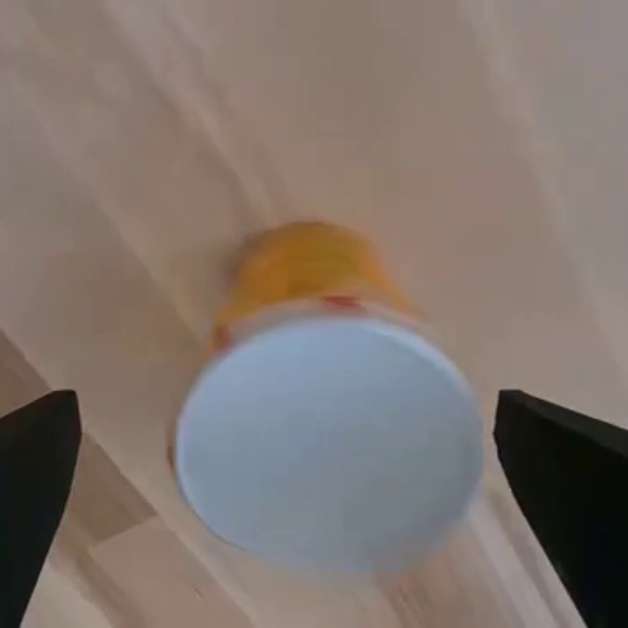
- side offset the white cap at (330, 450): 0.3 centimetres right.
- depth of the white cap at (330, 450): 8.6 centimetres.
